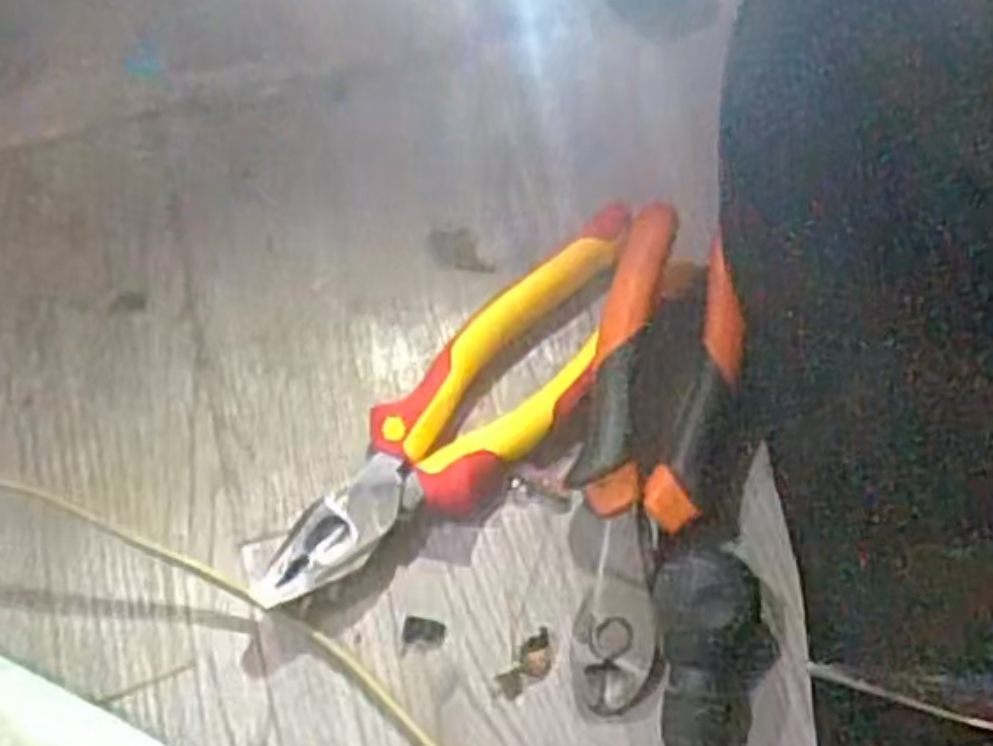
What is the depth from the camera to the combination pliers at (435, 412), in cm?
43.6
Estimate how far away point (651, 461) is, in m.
0.40
